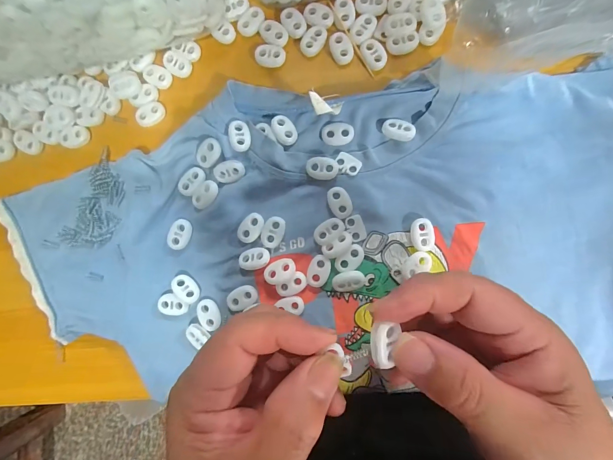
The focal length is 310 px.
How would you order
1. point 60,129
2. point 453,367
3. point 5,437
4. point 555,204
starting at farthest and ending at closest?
point 5,437 → point 60,129 → point 555,204 → point 453,367

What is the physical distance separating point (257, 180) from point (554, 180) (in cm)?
19.7

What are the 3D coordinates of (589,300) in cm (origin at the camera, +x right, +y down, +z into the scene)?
(18.4, 4.6, 20.3)

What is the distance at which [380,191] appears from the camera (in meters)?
0.216

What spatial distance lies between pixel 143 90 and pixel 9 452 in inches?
35.98

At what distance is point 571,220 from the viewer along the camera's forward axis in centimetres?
20.4

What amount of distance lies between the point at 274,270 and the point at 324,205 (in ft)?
0.187

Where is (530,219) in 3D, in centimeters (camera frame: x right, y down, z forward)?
(15.0, -0.7, 20.9)

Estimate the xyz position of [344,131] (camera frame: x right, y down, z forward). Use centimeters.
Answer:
(2.6, -6.8, 21.7)

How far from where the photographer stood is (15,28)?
0.181 meters

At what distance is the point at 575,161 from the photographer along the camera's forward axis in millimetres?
201

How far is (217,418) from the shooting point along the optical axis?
12.7 centimetres

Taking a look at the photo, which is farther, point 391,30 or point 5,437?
point 5,437

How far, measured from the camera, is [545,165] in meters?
0.205

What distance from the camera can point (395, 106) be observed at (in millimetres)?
213

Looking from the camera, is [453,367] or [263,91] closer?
[453,367]

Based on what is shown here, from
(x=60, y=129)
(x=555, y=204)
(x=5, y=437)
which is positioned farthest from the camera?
(x=5, y=437)

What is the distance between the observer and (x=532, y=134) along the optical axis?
0.209m

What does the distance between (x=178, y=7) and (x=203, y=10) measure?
15mm

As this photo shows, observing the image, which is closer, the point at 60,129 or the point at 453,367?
the point at 453,367

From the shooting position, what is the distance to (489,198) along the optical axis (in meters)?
0.211

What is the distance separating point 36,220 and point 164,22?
0.170 m

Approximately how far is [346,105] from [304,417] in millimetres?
182
